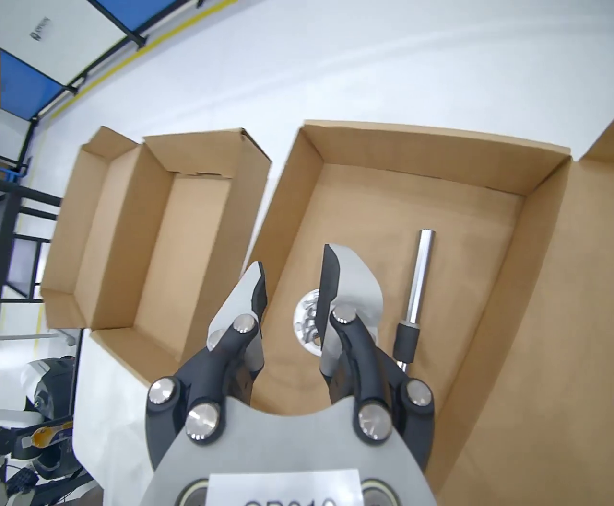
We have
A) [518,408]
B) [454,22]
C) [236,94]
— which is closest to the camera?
[518,408]

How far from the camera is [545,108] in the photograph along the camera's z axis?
0.653 ft

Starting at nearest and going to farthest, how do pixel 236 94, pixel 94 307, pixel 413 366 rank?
pixel 413 366
pixel 94 307
pixel 236 94

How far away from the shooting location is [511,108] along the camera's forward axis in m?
0.214

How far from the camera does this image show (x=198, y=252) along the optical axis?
1.164ft

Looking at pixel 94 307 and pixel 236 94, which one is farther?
pixel 236 94

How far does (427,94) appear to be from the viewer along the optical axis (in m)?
0.259

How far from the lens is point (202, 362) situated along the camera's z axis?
7.6cm

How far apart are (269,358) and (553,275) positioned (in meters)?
0.261

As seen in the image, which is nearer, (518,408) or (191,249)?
(518,408)

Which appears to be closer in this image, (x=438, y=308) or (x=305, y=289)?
(x=438, y=308)

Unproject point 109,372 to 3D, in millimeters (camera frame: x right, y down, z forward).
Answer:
(-343, 228, 406)

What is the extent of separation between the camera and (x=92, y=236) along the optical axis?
45.9 centimetres

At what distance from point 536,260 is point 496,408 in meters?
0.096

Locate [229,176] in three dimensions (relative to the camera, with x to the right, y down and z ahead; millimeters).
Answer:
(-106, -103, 348)

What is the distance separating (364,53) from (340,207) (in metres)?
0.234

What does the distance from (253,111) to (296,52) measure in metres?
0.120

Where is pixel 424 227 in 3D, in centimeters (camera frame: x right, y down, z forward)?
(12.0, -1.8, 22.6)

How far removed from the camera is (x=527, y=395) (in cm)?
12.4

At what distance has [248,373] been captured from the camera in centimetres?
8.2

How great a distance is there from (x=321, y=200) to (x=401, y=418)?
0.240 meters

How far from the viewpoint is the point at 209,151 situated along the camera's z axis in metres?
0.313

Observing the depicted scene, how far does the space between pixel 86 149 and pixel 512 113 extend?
673mm
